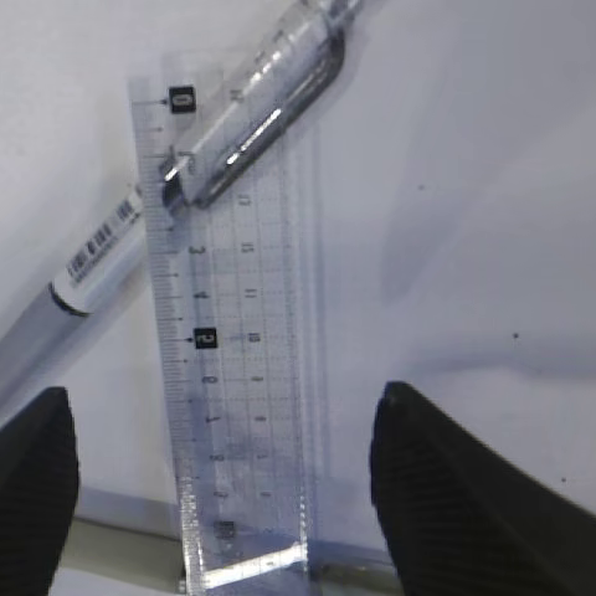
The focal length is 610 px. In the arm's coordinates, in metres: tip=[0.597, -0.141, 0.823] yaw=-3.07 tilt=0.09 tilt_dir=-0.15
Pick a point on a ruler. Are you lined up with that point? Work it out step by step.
Ruler: pixel (221, 257)
Where the gripper would land: (225, 355)
Error right in the image ≈ -0.001 m
Error up in the image ≈ 0.022 m
Image right, in the arm's axes = (cos(yaw), sin(yaw)) = (cos(-3.07), sin(-3.07)) = (-0.997, -0.072)
Image up, in the arm's axes = (-sin(yaw), cos(yaw)) = (0.072, -0.997)
Move = error right · image right + error up · image up = -0.001 · (-0.997, -0.072) + 0.022 · (0.072, -0.997) = (0.003, -0.022) m
Target = tip + move = (0.597, -0.141) + (0.003, -0.022) = (0.600, -0.163) m
Length of the move = √(0.003² + (-0.022)²) = 0.022 m
Lined up (within 0.02 m)? 0.022 ≥ 0.02, so no
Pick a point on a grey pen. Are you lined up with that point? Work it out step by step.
Grey pen: pixel (299, 58)
Where the gripper would land: (225, 355)
Error right in the image ≈ 0.013 m
Error up in the image ≈ 0.062 m
Image right, in the arm's axes = (cos(yaw), sin(yaw)) = (cos(-3.07), sin(-3.07)) = (-0.997, -0.072)
Image up, in the arm's axes = (-sin(yaw), cos(yaw)) = (0.072, -0.997)
Move = error right · image right + error up · image up = 0.013 · (-0.997, -0.072) + 0.062 · (0.072, -0.997) = (-0.008, -0.063) m
Target = tip + move = (0.597, -0.141) + (-0.008, -0.063) = (0.589, -0.204) m
Length of the move = √((-0.008)² + (-0.063)²) = 0.064 m
Lined up (within 0.02 m)? 0.064 ≥ 0.02, so no
